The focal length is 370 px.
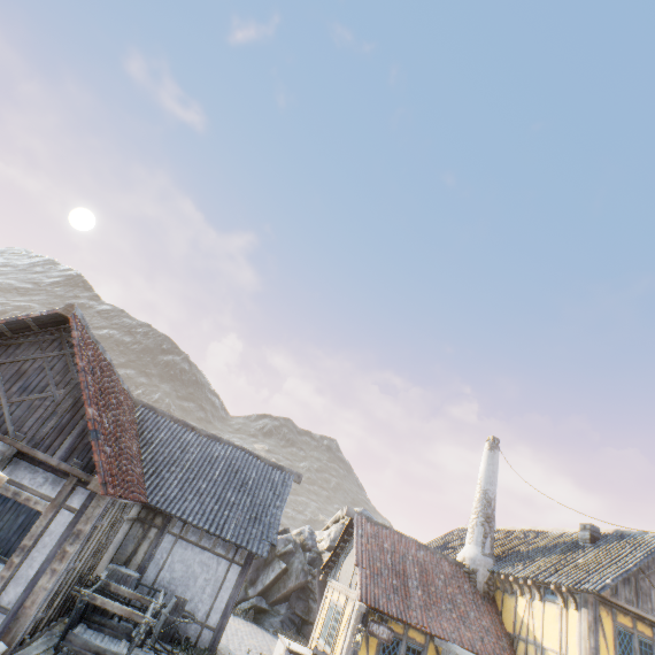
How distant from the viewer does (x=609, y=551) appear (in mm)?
13996

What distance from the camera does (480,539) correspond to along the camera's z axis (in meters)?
17.1

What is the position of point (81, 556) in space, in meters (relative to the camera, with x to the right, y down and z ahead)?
(-5.45, 5.08, 8.14)

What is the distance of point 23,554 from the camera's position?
23.3 ft

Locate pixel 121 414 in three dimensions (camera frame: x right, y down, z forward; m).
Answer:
(-6.23, 2.64, 11.08)

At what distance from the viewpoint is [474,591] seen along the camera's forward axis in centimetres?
1575

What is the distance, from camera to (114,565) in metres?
10.8

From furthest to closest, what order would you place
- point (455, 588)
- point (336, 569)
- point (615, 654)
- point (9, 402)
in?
point (336, 569) → point (455, 588) → point (615, 654) → point (9, 402)

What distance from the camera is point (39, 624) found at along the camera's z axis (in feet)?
24.6

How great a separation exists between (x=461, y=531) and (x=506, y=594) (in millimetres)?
8501

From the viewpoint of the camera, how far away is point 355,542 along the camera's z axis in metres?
14.9

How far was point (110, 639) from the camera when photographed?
9096 millimetres

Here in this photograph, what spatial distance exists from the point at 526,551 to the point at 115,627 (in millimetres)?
16286

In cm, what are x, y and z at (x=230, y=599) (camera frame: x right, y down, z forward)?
(-315, 882, 1196)

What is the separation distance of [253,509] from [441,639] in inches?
324

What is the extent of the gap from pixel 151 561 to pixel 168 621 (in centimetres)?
175

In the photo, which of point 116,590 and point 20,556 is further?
point 116,590

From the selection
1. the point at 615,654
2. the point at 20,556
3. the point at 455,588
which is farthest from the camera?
the point at 455,588

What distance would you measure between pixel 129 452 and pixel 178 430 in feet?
14.0

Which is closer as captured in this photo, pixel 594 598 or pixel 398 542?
pixel 594 598

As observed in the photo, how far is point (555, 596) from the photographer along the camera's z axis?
1349 centimetres

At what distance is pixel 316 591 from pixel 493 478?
36.5 ft

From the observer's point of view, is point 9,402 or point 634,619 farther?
point 634,619
